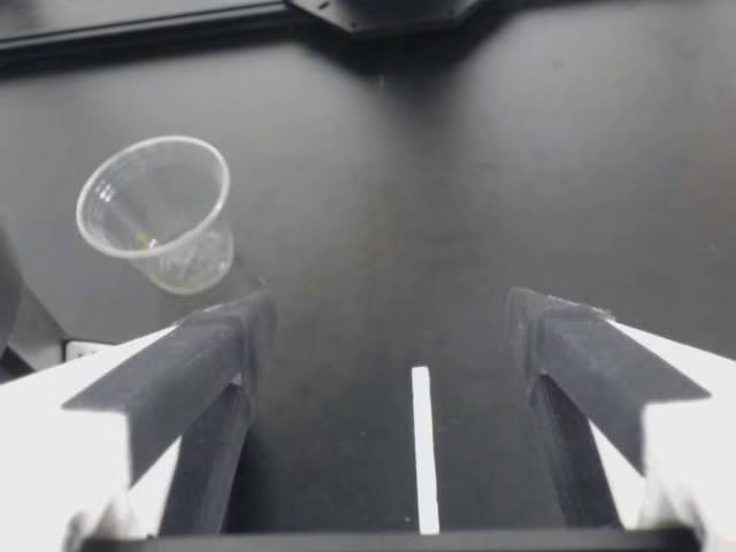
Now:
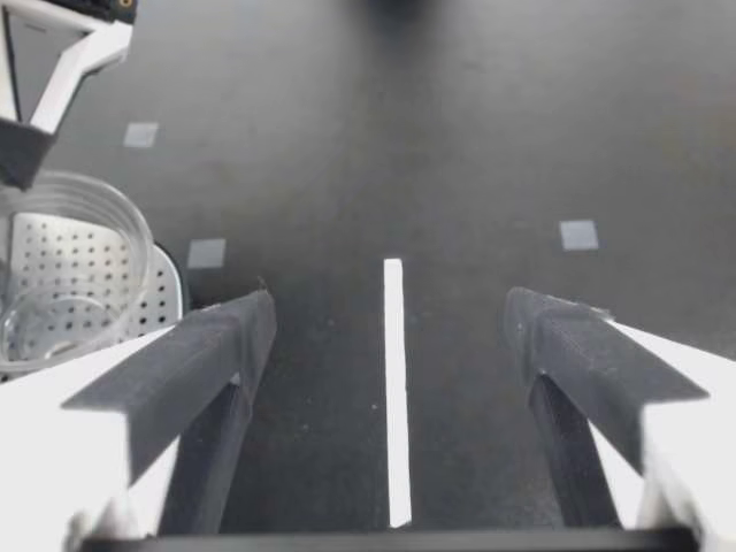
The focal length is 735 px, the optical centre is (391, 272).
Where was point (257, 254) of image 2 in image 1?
[291, 366]
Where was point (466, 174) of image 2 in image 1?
[488, 277]
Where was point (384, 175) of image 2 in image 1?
[410, 281]
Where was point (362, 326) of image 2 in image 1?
[393, 435]
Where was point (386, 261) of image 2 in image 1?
[414, 370]
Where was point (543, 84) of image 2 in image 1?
[561, 182]
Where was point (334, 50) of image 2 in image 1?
[359, 156]
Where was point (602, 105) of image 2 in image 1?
[619, 201]
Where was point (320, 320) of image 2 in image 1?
[352, 430]
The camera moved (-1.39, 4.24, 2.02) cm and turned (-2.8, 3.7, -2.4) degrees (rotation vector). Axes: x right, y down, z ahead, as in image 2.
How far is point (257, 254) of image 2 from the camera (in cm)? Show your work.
Match in image 1: (291, 366)
Lens distortion: small
With the camera's turn undone = (291, 366) rotated by (2.8, -3.7, 2.4) degrees = (240, 325)
Parallax in y = 325 - 254 = 71 px
Pixels from centre = 325 - 272 = 53 px
Depth = (focal length * move down - pixels from centre * move ahead) / parallax = (735 * 4.24 - 53 * 2.02) / 71 = (3116.4 - 107.06) / 71 = 3009.34 / 71 = 42.4 cm
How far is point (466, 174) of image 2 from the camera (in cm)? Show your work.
Match in image 1: (488, 277)
Lens distortion: small
With the camera's turn undone = (488, 277) rotated by (2.8, -3.7, 2.4) degrees = (441, 244)
Parallax in y = 244 - 174 = 70 px
Pixels from centre = 244 - 272 = -28 px
Depth = (focal length * move down - pixels from centre * move ahead) / parallax = (735 * 4.24 - (-28) * 2.02) / 70 = (3116.4 - (-56.56)) / 70 = 3172.96 / 70 = 45.3 cm
